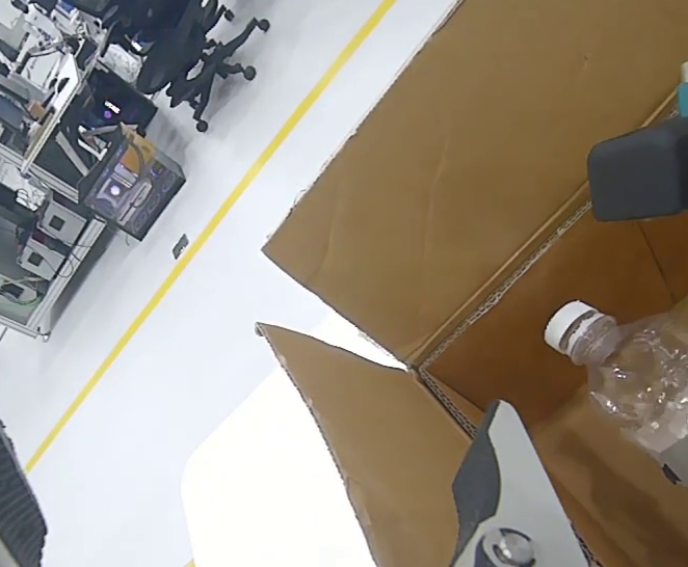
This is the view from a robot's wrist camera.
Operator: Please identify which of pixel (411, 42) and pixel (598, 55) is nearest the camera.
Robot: Pixel (598, 55)
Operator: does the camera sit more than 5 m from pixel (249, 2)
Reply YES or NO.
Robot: NO
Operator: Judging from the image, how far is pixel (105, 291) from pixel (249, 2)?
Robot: 2.10 m
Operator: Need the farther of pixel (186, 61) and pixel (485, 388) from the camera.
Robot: Pixel (186, 61)
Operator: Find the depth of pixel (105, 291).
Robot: 2.89 m
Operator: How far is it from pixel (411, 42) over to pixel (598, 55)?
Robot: 1.86 m
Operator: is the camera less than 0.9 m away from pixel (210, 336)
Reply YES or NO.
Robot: NO
